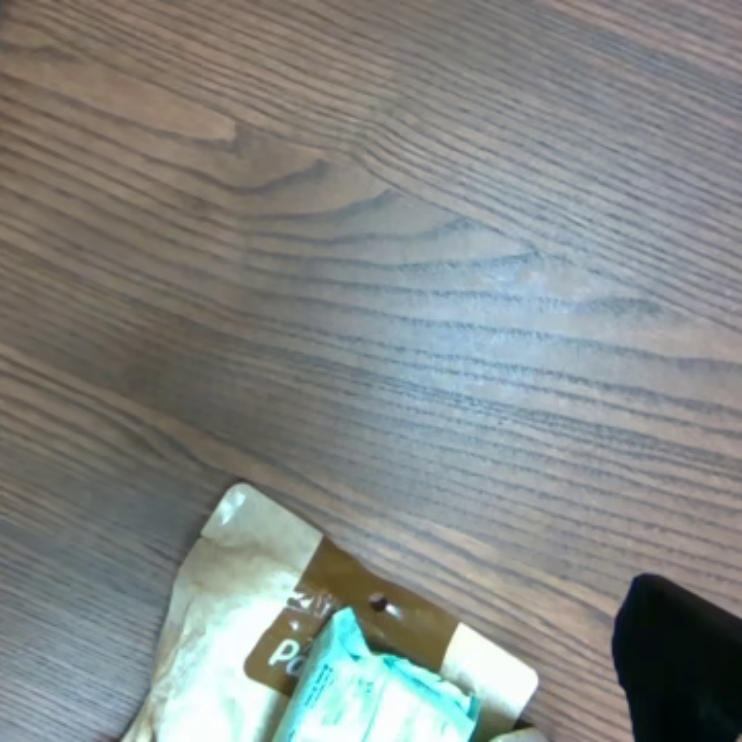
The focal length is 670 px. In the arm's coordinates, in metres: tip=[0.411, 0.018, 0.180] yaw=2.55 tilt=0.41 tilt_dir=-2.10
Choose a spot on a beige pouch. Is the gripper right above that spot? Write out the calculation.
Beige pouch: at (271, 578)
Spot straight below the gripper: (280, 433)
Offset right in the image ≈ -0.003 m
Offset up in the image ≈ -0.056 m
Image right, in the arm's axes = (cos(yaw), sin(yaw)) = (cos(2.55), sin(2.55)) = (-0.830, 0.558)
Image up, in the arm's axes = (-sin(yaw), cos(yaw)) = (-0.558, -0.830)
Move = offset right × image right + offset up × image up = -0.003 × (-0.830, 0.558) + (-0.056) × (-0.558, -0.830) = (0.034, 0.045) m
New position = tip + move = (0.411, 0.018) + (0.034, 0.045) = (0.445, 0.063) m
Distance to move = √(0.034² + 0.045²) = 0.056 m
Lined up (within 0.02 m)? 0.056 ≥ 0.02, so no
